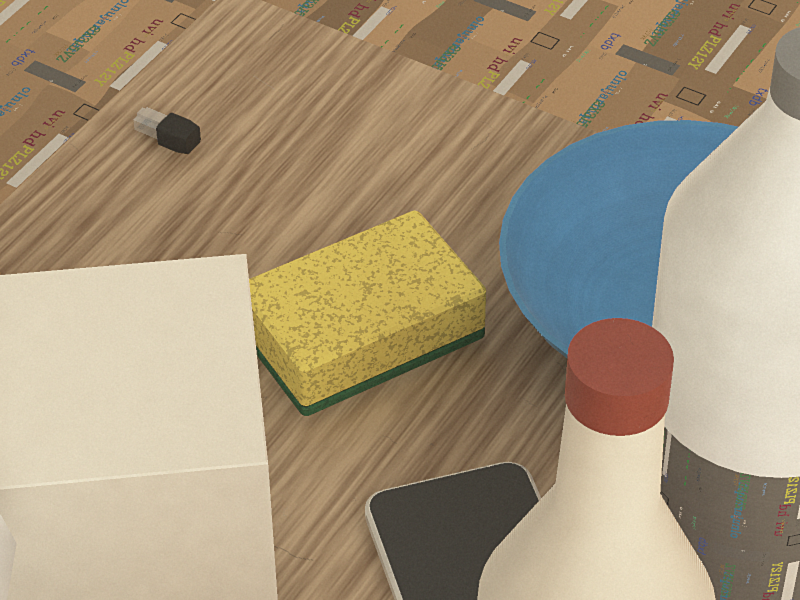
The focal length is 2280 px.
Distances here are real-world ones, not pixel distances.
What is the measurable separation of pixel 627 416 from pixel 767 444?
6.43 inches

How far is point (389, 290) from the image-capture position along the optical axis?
3.398 feet

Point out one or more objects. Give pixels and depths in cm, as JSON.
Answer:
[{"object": "plug", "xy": [168, 130], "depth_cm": 114.1}]

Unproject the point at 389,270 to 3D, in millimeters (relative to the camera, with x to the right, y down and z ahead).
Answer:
(-5, -14, 1045)

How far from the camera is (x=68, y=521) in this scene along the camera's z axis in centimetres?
89.5

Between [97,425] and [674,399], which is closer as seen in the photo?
[674,399]

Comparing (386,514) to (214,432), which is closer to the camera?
(214,432)

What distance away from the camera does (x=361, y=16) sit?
2.209m

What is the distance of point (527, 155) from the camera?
114.7 centimetres

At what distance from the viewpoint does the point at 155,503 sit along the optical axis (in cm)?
89.4

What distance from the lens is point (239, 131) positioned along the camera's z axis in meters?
1.160

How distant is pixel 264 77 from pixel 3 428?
348 mm

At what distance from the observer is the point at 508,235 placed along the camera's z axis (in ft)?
3.428

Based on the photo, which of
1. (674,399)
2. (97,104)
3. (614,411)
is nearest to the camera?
(614,411)

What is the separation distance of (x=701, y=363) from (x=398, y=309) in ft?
0.889

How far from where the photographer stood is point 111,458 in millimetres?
886

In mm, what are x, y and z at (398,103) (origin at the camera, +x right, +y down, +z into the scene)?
(-1, -101, 1175)

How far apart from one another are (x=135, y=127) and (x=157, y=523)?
1.017 feet
